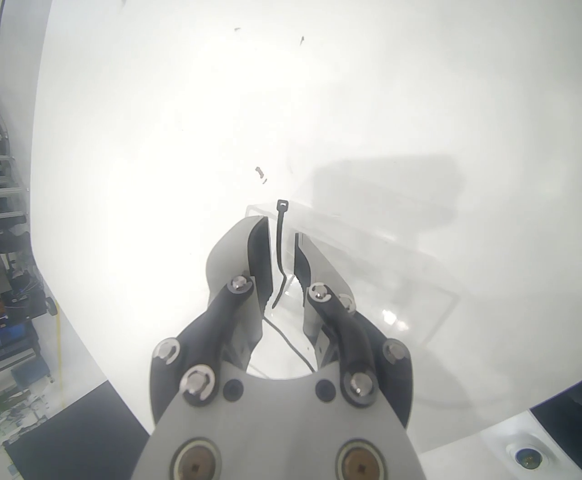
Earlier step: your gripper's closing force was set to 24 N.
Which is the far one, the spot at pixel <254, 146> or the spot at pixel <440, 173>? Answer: I'd go with the spot at pixel <254, 146>.
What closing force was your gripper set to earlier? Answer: Your gripper's closing force was set to 24 N.
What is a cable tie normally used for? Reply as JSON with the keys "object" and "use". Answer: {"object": "cable tie", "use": "bundling and fastening cables or other items together"}
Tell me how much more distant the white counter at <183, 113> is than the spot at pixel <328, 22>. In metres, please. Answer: Depth difference is 0.06 m.
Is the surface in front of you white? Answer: Yes, it's white.
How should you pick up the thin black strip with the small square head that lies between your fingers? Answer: Close your fingers gently around its narrow strap, keeping the tips just above the table so they don't scrape it.
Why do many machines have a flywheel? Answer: A flywheel stores rotational energy and helps keep the machine's speed steady.
